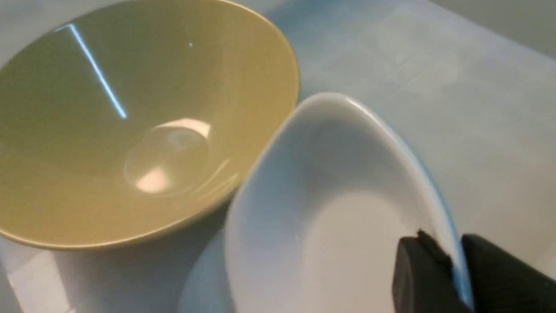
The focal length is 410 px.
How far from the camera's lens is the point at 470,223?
10.68 inches

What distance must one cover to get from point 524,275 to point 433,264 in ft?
0.056

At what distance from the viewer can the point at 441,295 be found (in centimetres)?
7.6

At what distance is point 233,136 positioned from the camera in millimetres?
314

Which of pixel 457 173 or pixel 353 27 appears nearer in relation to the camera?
pixel 457 173

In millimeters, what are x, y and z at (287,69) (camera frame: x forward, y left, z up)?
(282, -6, 59)

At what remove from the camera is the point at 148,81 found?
34.9 centimetres

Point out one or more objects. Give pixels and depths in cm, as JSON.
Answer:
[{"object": "yellow bowl", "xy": [128, 118], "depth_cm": 34.5}]

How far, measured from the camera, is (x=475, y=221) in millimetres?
272

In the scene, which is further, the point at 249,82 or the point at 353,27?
the point at 353,27

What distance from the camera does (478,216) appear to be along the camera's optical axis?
0.899 feet

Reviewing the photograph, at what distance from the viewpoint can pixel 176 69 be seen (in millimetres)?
346

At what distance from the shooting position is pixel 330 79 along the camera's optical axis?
0.379 metres

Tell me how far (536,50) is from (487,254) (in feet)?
1.130

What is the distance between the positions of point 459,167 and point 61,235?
0.268 m

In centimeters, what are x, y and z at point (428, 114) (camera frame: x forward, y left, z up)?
(33.6, -12.4, 3.5)

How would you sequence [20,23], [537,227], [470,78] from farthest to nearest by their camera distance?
[20,23] > [470,78] > [537,227]

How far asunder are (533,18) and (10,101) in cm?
41.4
